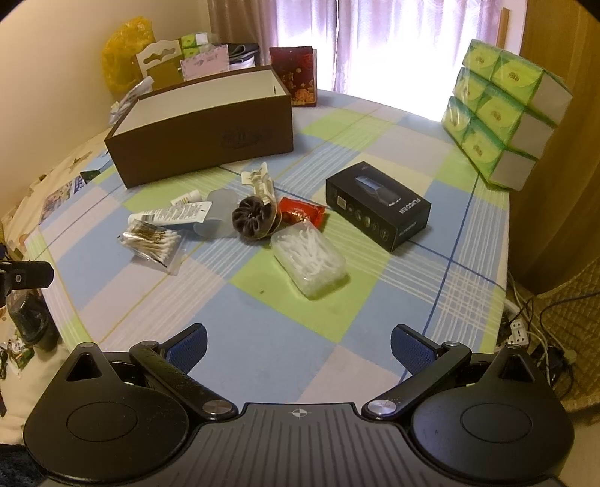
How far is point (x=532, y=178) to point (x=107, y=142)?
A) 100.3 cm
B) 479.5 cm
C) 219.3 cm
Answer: A)
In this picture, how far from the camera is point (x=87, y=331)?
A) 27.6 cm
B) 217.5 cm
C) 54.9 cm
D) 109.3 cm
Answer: A)
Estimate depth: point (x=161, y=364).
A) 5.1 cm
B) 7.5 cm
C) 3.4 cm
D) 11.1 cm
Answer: B)
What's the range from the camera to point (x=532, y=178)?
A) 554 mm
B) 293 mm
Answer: A)
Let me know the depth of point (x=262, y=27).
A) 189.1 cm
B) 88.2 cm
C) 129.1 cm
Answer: C)
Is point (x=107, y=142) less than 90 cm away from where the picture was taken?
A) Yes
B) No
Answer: A)
